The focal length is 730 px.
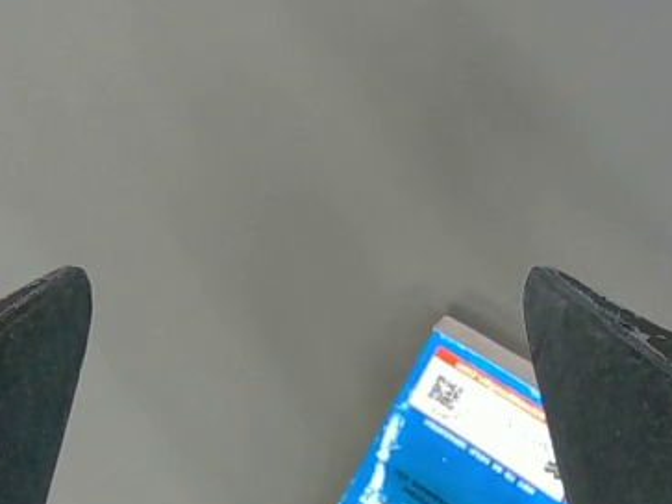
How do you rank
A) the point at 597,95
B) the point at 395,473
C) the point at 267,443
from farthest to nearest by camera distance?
1. the point at 267,443
2. the point at 395,473
3. the point at 597,95

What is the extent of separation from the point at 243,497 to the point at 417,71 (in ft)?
0.724

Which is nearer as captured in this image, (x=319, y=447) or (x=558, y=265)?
(x=558, y=265)

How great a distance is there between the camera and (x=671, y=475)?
0.092 metres

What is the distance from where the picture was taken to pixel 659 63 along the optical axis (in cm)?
26.4

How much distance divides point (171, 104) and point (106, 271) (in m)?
0.093

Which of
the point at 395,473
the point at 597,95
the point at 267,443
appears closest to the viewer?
the point at 597,95

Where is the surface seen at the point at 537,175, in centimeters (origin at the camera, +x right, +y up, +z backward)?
(8.0, 3.1, -28.7)

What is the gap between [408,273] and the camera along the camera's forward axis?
1.030 ft

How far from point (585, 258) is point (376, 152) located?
0.095 meters

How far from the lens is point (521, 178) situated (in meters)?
0.290

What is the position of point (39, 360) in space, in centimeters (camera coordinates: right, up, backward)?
(-4.9, -1.8, -12.2)

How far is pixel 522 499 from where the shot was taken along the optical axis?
11.59 inches

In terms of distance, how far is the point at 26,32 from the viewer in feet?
1.173

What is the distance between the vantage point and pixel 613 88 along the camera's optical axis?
0.891 ft

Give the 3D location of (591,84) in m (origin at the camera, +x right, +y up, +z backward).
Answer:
(0.098, 0.064, -0.274)

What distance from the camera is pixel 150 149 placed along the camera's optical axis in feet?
1.133

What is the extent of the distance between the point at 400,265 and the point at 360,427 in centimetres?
7.8

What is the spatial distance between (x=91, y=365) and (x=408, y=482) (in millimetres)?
177

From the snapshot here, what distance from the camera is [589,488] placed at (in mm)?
119

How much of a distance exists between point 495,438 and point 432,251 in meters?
0.078

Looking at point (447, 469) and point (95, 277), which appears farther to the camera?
point (95, 277)

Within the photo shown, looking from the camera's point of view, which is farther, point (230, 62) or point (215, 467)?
point (215, 467)
